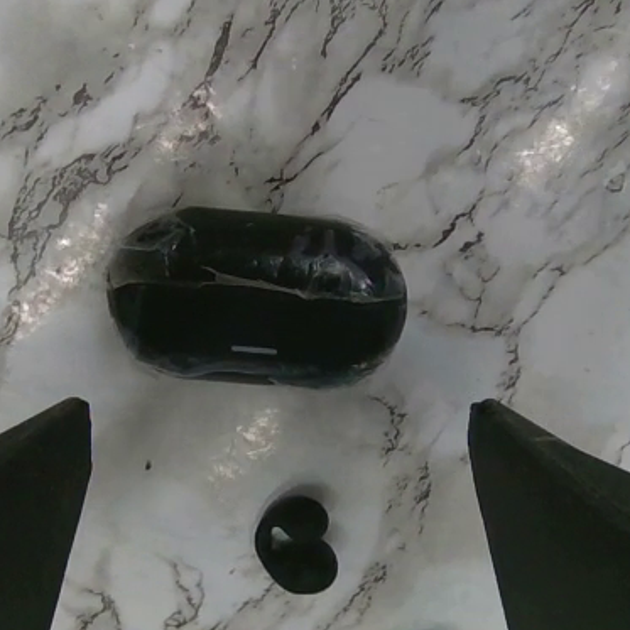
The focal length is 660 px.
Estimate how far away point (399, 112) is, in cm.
15.1
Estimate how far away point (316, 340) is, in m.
0.143
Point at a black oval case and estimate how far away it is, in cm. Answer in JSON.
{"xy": [257, 296], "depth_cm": 13.9}
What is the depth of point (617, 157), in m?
0.157
